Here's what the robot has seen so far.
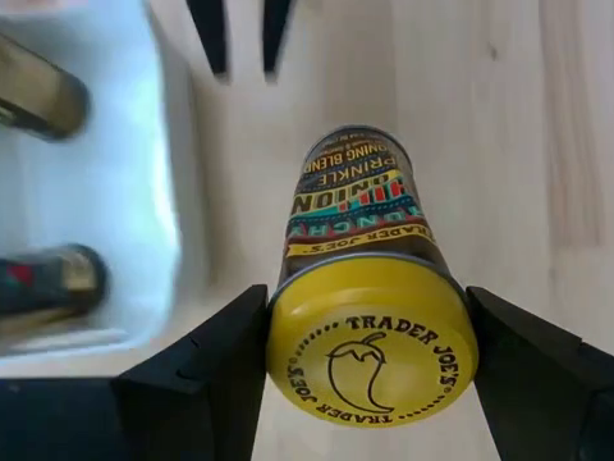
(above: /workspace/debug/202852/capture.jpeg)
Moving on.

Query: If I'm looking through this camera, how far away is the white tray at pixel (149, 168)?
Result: 11.2 inches
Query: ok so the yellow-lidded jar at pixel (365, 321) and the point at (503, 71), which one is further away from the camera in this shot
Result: the point at (503, 71)
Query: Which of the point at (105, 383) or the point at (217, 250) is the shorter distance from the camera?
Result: the point at (105, 383)
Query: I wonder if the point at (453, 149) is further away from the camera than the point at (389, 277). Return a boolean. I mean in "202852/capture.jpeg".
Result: true
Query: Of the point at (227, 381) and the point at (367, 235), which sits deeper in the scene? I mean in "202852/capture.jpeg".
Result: the point at (367, 235)
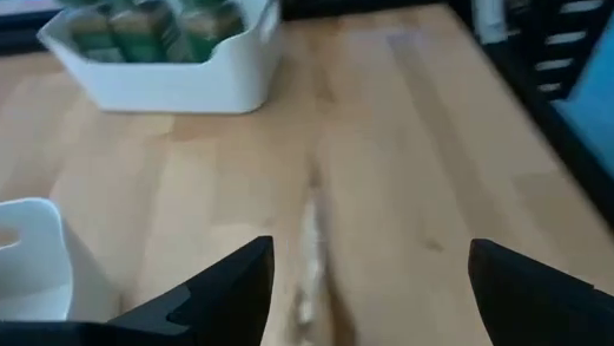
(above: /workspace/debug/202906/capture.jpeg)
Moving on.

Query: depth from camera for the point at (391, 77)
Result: 15.6 inches
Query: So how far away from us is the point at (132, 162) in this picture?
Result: 13.6 inches
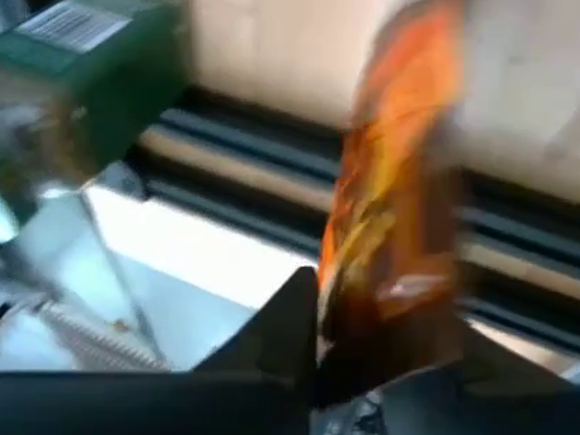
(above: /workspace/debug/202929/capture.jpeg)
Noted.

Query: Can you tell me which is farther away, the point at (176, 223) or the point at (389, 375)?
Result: the point at (176, 223)
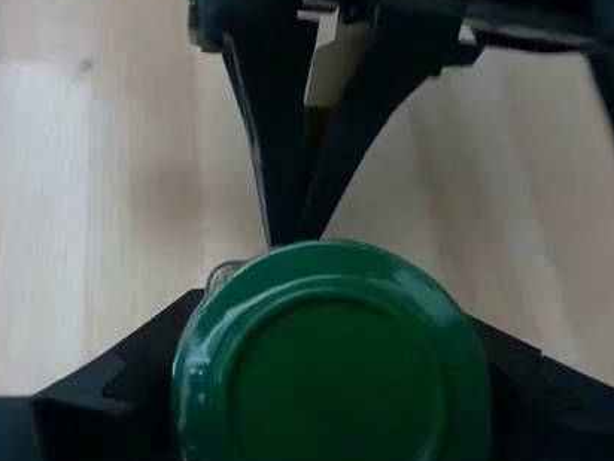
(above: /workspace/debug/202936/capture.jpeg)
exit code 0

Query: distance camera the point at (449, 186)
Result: 8.7 inches
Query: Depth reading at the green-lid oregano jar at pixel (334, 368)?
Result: 2.6 inches
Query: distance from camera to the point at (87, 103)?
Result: 8.3 inches
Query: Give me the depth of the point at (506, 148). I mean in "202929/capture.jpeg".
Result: 6.8 inches
